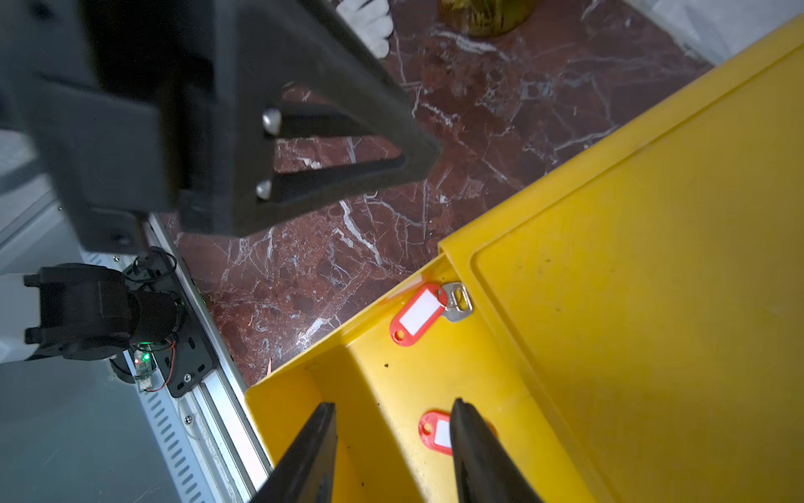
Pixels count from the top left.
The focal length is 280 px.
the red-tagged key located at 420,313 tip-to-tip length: 4.9 cm
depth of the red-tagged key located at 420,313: 19.8 cm
